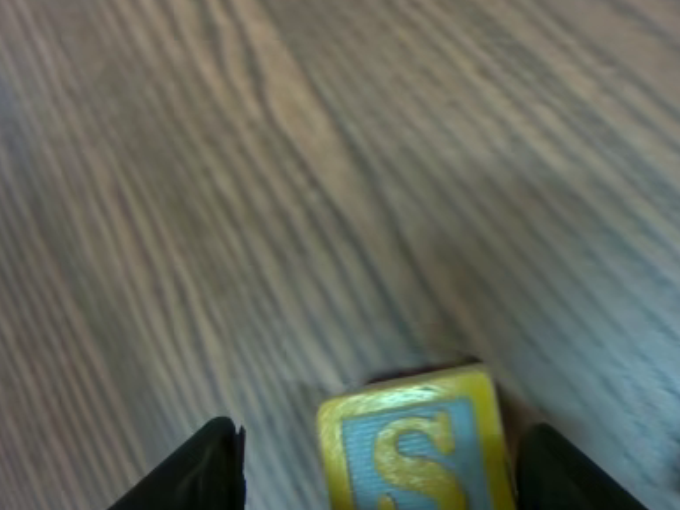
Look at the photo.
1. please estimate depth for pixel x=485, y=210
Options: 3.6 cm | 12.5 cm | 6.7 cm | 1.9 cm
12.5 cm
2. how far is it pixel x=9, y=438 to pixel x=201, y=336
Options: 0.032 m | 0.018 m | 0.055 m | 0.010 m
0.055 m
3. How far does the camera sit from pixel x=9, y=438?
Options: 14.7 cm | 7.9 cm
14.7 cm
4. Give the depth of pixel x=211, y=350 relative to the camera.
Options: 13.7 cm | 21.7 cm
13.7 cm
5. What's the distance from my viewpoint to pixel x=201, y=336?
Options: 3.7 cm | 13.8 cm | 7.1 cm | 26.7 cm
13.8 cm
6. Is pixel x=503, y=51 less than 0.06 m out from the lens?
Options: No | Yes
No
